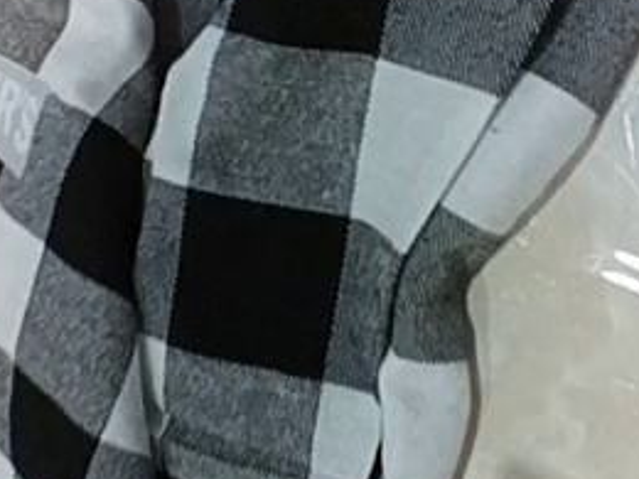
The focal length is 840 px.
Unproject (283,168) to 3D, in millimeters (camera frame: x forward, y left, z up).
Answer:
(192, 8, 16)

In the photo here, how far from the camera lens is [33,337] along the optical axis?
210 millimetres

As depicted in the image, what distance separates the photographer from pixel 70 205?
0.205 m

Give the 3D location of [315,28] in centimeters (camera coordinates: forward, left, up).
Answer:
(18.4, 0.1, 4.7)

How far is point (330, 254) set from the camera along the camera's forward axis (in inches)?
7.55

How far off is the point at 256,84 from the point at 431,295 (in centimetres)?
6.2

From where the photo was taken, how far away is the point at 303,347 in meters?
0.195

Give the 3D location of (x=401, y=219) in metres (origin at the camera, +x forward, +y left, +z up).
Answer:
(0.186, -0.018, 0.004)

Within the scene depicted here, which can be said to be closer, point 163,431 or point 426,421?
point 426,421

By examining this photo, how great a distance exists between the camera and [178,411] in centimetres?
20.5

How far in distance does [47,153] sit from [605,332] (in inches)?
5.78

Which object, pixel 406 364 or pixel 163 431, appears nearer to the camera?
pixel 406 364

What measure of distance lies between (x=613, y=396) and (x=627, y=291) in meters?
0.025

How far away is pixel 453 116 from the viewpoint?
0.584ft

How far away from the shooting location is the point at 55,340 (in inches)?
8.08

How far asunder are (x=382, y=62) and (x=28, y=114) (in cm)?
10.7

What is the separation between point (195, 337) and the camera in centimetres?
20.2

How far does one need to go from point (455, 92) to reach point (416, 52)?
0.040 feet

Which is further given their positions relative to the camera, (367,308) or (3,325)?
(3,325)

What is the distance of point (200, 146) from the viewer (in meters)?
0.196

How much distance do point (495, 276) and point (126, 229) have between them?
0.295 ft
